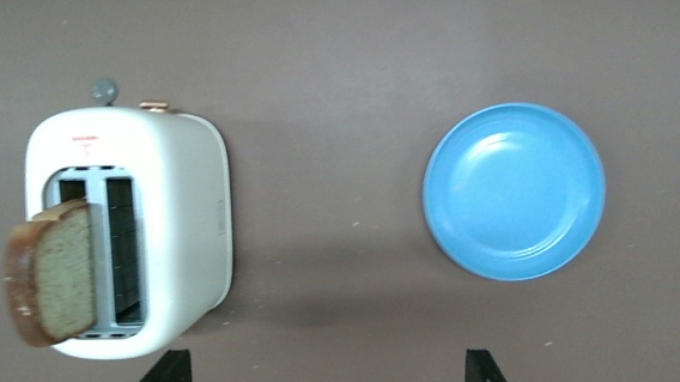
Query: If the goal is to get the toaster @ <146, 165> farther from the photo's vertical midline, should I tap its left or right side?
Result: right
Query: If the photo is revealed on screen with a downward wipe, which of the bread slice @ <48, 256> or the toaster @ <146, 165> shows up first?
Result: the toaster
